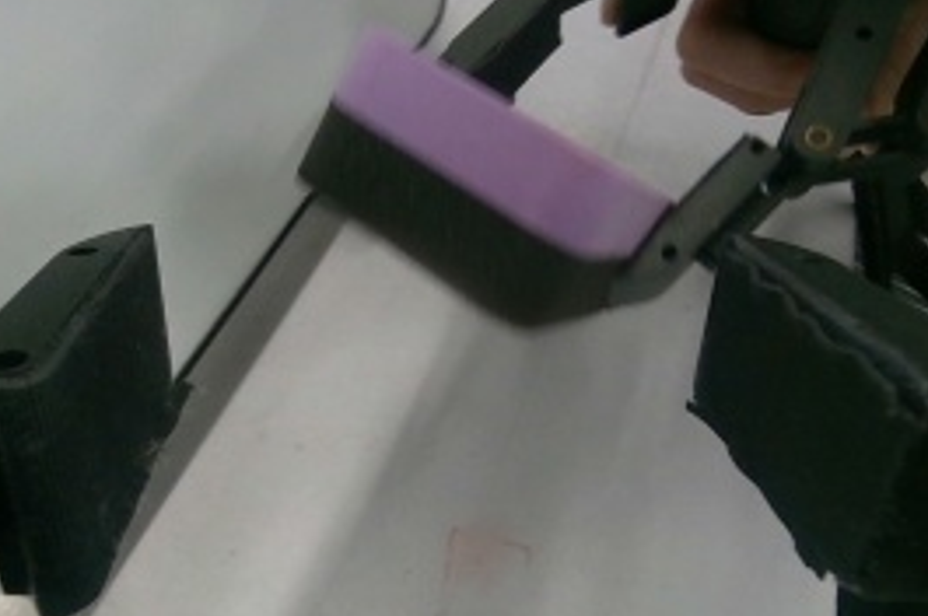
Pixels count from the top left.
<question>Give me the width of the purple eraser, please. [cm]</question>
<answer>1.5</answer>
<question>Measure longest side of the purple eraser. [cm]</question>
<answer>6.3</answer>
<question>At what distance from the camera does the purple eraser appear in cm?</question>
<answer>12.8</answer>
